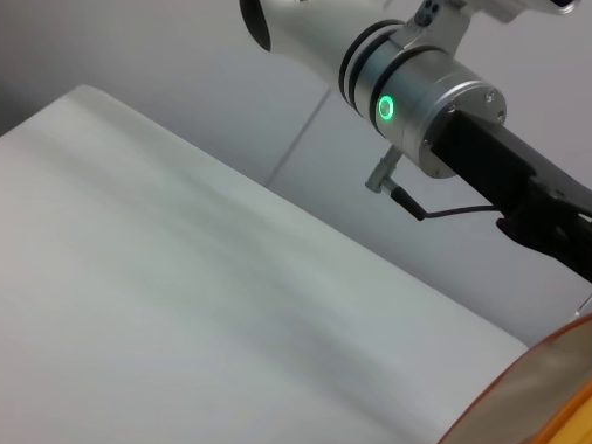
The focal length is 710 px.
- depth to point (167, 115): 0.831 m.
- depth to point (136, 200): 0.609 m.
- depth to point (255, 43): 0.804 m.
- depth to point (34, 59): 0.801 m.
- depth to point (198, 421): 0.406 m.
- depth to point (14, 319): 0.388 m.
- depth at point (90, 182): 0.581 m.
